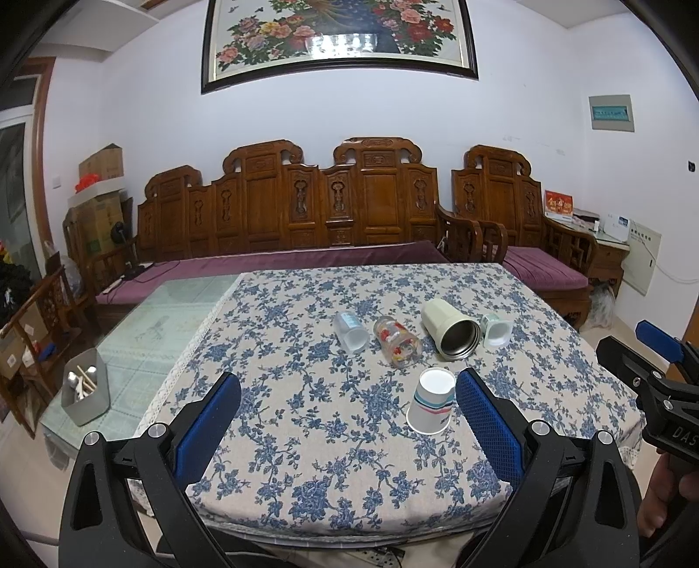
<question>I'd like to know which is nearer the camera: the spot at [395, 521] or the small white cup seen at [497, 331].</question>
<answer>The spot at [395, 521].</answer>
<question>Camera distance of the white paper cup seen at [430, 406]?</question>
<answer>Approx. 32.9 cm.</answer>
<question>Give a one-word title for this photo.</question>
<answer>Tabletop</answer>
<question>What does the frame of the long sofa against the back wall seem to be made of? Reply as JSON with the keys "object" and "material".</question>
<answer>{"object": "sofa frame", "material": "wood"}</answer>
<question>Range to the carved wooden sofa seen at [332, 210]?</question>
<answer>Approx. 151.9 cm.</answer>
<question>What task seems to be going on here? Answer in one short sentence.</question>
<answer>A gripper seems to be handling or arranging cups on a table.</answer>
